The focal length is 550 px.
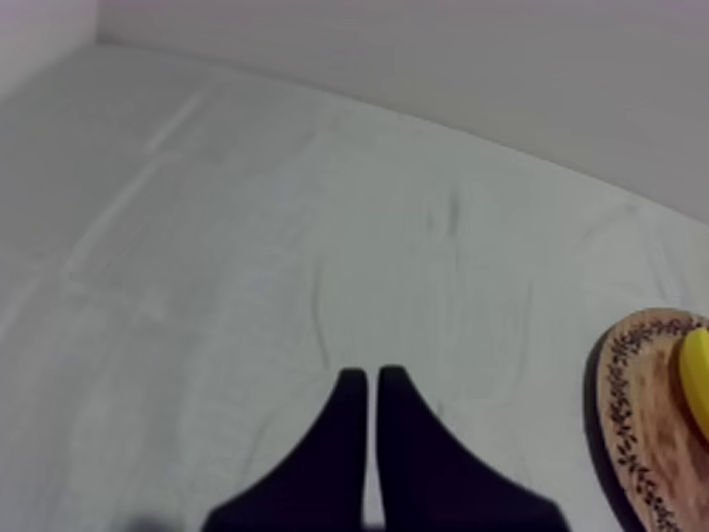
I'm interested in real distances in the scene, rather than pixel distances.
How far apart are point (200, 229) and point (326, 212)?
0.111m

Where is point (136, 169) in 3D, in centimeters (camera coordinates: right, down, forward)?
(-19.6, -8.7, 46.0)

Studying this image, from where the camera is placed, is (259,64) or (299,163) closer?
(299,163)

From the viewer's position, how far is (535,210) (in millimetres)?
568

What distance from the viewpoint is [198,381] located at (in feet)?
1.061

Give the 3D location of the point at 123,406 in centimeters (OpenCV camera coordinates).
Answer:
(-13.7, 8.3, 29.7)

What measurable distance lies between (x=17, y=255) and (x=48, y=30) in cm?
35.4

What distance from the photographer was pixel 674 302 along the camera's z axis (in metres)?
0.514

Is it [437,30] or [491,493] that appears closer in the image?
[491,493]

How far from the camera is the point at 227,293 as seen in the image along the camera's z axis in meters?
0.381

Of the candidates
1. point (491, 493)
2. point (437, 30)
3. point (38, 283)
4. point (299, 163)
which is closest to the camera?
point (491, 493)

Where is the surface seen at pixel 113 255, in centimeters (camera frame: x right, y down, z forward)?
(-18.0, -0.8, 38.2)

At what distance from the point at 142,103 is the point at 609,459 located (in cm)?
55.2

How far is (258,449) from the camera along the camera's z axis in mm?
299

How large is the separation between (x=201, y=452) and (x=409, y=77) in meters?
0.512

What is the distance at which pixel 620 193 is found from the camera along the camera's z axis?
66.4 centimetres

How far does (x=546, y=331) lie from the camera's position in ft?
1.400

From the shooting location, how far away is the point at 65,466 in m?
0.258

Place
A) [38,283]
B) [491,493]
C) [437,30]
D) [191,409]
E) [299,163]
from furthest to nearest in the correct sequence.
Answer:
[437,30], [299,163], [38,283], [191,409], [491,493]

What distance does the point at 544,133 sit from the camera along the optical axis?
2.150 ft

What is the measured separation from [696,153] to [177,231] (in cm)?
65.3

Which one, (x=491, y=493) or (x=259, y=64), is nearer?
(x=491, y=493)

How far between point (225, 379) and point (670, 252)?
538 mm
